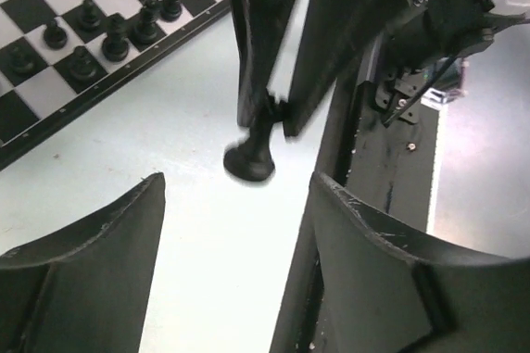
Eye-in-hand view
To move the black chessman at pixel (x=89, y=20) farther from the frame's centre, would a left or right pan of the camera help?
1) left
2) right
2

Suppose the black chessman gets nudged to the right in the picture; would it end up more centred?
1) no
2) yes
2

